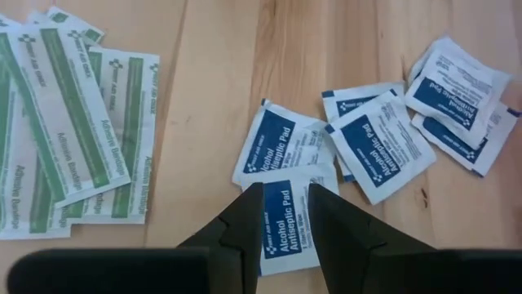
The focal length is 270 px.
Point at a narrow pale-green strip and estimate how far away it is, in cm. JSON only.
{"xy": [50, 33], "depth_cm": 13.4}
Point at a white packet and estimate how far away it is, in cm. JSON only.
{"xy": [387, 153], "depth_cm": 14.9}
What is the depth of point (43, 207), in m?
0.12
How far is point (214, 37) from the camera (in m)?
0.16
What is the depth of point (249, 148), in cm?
14.2
